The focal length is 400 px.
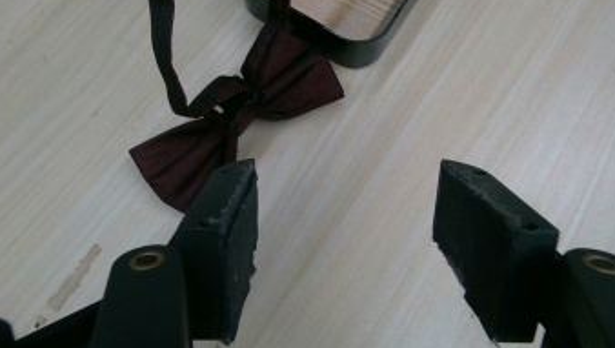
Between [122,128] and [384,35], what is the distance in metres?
0.160

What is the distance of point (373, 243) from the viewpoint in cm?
21.3

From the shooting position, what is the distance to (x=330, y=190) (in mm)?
220

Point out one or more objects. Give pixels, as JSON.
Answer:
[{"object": "dark maroon bow tie", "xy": [237, 119]}]

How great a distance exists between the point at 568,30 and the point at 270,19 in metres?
0.188

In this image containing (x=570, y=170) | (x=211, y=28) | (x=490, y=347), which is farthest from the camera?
(x=211, y=28)

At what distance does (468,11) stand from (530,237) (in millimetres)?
219

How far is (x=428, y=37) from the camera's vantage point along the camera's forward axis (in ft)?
0.794

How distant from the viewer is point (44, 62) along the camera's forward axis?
0.801 ft

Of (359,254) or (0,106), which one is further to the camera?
(0,106)

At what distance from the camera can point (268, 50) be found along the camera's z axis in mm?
197

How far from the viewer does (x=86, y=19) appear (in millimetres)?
251

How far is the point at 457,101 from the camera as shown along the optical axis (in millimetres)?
231

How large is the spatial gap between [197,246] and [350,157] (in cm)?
16.0

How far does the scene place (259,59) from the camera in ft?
0.651

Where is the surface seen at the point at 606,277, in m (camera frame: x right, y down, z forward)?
(0.048, 0.017, 0.063)

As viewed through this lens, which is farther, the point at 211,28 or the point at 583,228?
the point at 211,28

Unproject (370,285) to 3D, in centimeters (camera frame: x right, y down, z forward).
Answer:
(3.3, 5.8, 20.8)
